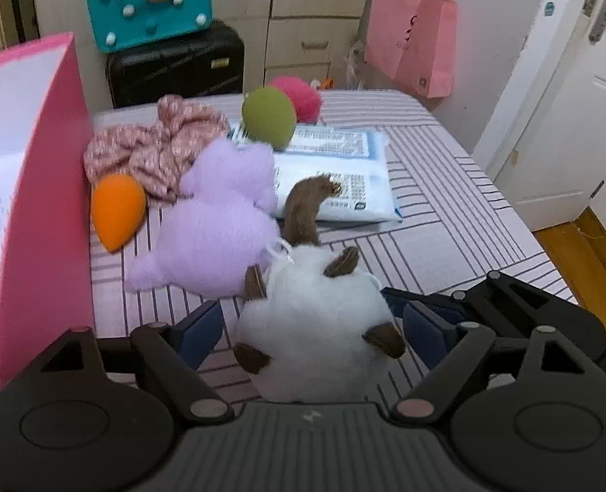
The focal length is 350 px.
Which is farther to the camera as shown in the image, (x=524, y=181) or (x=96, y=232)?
(x=524, y=181)

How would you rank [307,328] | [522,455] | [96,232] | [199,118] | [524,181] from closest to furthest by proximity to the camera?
[522,455] < [307,328] < [96,232] < [199,118] < [524,181]

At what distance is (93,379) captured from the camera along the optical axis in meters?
0.06

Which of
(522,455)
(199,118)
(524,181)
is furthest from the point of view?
(524,181)

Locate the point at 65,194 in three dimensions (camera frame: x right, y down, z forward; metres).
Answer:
(-0.144, -0.029, 0.177)

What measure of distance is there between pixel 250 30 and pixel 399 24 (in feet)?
1.52

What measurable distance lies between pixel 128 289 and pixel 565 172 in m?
1.27

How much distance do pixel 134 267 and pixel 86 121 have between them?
0.509ft

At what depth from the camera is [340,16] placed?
1.02 metres

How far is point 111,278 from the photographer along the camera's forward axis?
211 millimetres

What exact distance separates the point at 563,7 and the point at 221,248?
2.738 feet

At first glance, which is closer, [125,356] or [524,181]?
[125,356]

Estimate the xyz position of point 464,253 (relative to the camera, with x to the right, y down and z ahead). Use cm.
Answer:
(13.3, 0.7, 27.1)

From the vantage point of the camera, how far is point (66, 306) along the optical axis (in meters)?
0.15

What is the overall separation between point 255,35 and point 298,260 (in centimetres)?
106.7

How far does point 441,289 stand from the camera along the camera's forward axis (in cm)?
24.5

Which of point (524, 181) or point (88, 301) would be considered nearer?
point (88, 301)

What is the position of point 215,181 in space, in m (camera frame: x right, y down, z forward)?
(-0.054, -0.039, 0.209)

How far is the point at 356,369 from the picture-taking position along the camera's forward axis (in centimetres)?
14.5

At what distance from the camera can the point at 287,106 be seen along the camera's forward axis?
256 millimetres

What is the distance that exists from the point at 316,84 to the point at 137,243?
1.14 m

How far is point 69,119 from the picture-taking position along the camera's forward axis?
0.641 feet

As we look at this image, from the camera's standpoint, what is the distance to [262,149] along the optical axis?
8.77 inches
